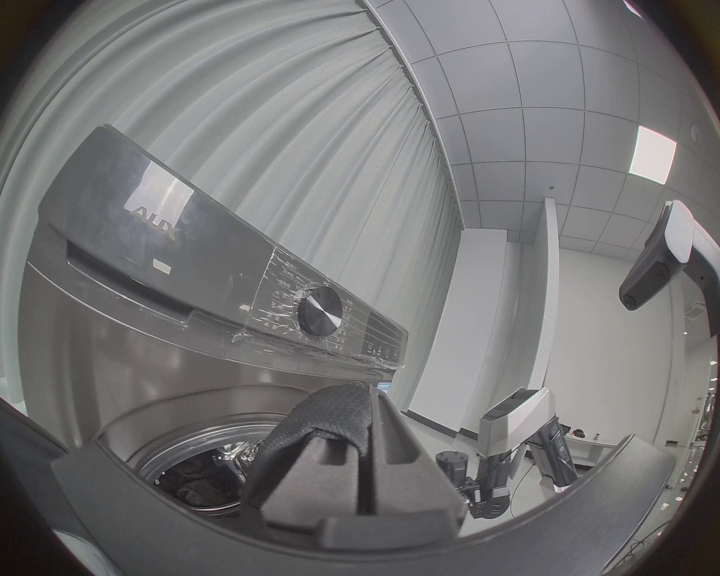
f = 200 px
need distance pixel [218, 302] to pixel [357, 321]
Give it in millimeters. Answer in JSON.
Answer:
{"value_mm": 197}
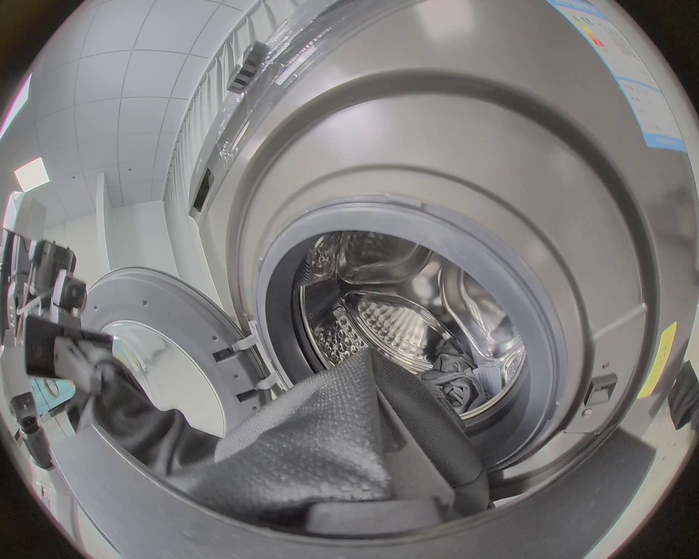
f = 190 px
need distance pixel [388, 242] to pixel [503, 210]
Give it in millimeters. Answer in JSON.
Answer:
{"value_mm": 357}
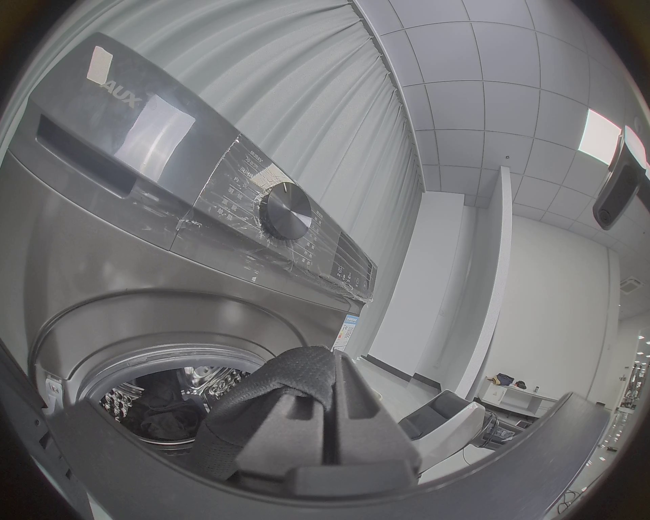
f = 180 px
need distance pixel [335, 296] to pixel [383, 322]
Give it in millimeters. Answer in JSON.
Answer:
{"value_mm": 2422}
